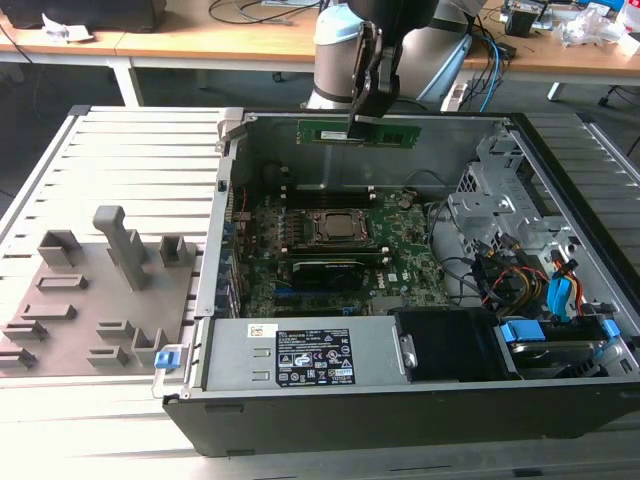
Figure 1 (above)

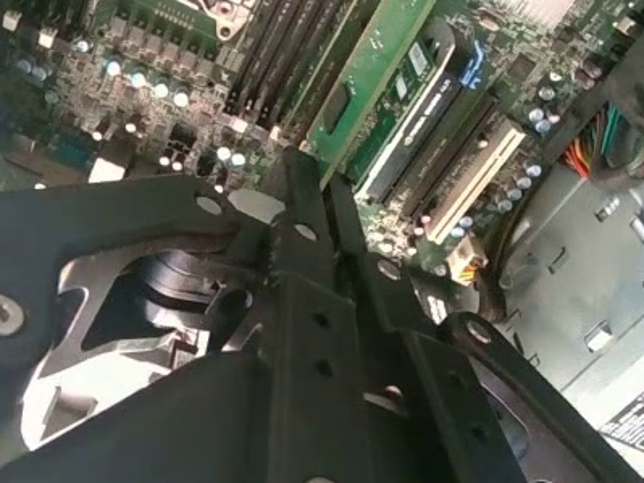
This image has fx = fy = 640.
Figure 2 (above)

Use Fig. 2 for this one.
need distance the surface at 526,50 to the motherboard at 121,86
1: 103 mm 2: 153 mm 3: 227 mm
3
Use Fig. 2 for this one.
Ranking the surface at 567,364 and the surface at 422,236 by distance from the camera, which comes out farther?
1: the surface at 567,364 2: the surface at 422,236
2
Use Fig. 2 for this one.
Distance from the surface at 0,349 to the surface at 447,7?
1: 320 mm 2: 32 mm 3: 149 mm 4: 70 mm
1
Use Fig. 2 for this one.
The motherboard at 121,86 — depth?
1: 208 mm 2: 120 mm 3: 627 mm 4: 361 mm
4
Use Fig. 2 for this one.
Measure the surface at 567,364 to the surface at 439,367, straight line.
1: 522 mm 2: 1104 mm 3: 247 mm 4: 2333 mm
3
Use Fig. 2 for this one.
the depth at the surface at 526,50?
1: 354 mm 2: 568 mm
1
